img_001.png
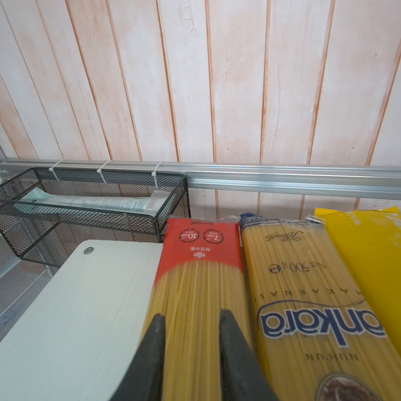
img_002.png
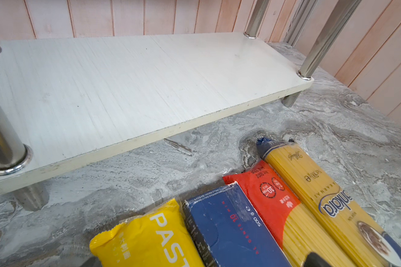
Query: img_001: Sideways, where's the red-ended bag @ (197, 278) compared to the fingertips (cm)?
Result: 0.9 cm to the right
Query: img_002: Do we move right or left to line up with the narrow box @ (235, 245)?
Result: Right
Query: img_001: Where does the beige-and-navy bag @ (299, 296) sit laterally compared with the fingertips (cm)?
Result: 8.6 cm to the right
